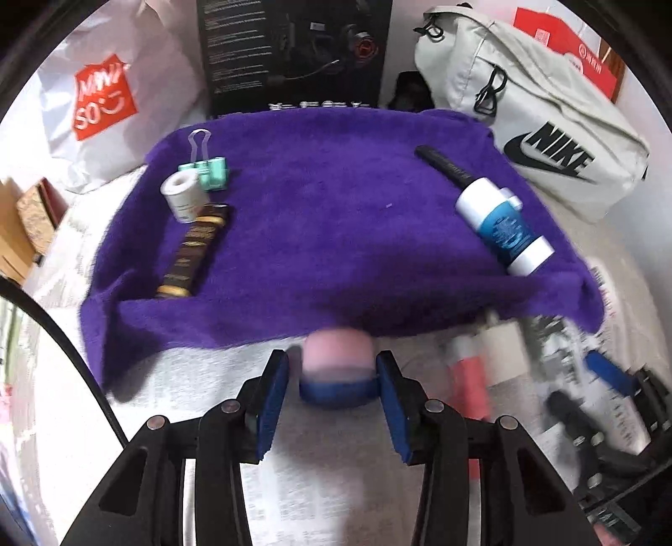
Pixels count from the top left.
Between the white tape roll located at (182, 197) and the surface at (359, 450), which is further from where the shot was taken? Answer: The white tape roll located at (182, 197)
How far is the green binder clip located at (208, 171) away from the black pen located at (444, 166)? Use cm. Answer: 20.4cm
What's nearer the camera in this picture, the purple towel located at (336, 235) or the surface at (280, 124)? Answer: The purple towel located at (336, 235)
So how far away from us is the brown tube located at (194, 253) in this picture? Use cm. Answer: 14.0cm
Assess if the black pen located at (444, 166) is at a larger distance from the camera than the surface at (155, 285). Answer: Yes
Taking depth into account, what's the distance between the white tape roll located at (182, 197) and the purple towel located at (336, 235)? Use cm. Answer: 10.9cm
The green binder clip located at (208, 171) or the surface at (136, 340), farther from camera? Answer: The green binder clip located at (208, 171)
